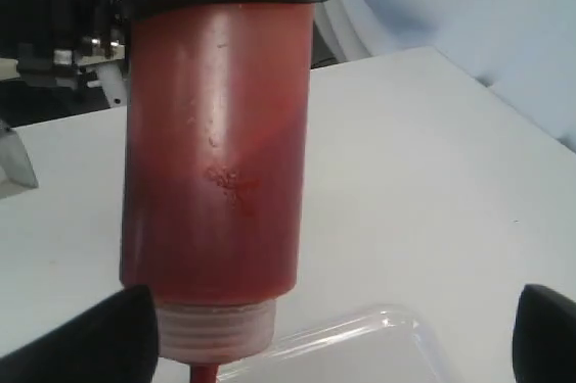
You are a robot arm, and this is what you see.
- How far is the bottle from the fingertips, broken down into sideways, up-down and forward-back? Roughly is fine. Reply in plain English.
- 44 millimeters left, 17 millimeters up and 44 millimeters forward from the fingertips.
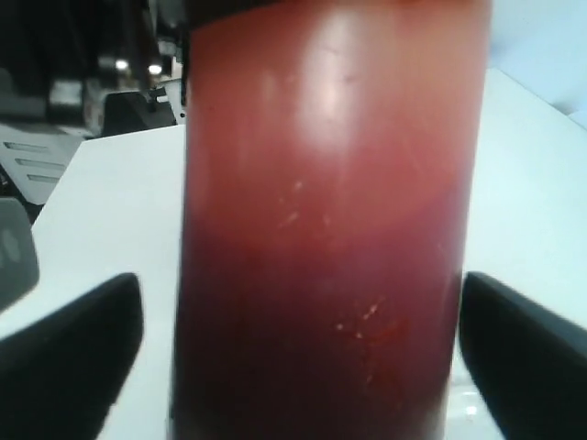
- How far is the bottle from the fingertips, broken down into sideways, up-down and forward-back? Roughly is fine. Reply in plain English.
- 6 millimeters right, 60 millimeters up and 18 millimeters back from the fingertips.
